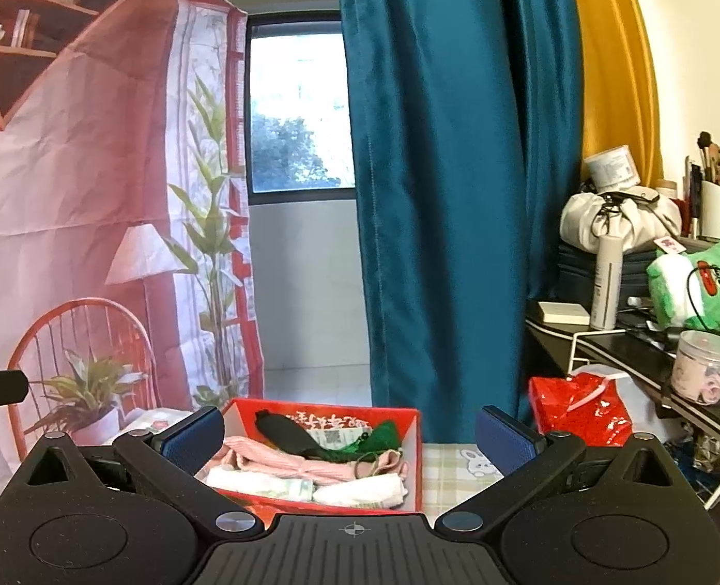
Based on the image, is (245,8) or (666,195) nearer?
(666,195)

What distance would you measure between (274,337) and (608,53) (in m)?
2.17

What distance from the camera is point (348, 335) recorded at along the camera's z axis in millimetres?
2323

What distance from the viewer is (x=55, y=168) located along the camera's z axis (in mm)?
520

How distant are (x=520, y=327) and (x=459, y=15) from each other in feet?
1.71

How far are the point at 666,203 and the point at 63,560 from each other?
83.5 centimetres

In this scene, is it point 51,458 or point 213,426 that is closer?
point 51,458

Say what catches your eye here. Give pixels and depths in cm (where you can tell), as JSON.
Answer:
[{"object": "crumpled red plastic bag", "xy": [580, 412], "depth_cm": 42.4}, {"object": "teal curtain", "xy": [446, 189], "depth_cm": 57.5}, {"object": "green plush toy", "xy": [704, 288]}, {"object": "dark green cloth", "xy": [386, 435], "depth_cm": 53.7}, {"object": "dark side desk", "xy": [627, 339], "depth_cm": 49.4}, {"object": "red cardboard box", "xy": [415, 453], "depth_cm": 46.7}]

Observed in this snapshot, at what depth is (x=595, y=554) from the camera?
0.04 m

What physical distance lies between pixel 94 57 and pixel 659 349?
1150 mm

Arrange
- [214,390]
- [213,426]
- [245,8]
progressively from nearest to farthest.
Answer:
1. [213,426]
2. [214,390]
3. [245,8]

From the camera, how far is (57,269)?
1.793 ft

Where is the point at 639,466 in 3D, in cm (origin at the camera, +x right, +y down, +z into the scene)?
(6.8, 4.0, 6.7)

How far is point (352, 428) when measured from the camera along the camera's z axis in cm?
57.7

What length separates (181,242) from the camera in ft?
3.01

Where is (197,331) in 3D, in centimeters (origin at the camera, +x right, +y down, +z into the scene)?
(-44.6, 10.3, 99.1)

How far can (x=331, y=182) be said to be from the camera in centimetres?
226.5

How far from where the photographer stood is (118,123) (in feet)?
2.17
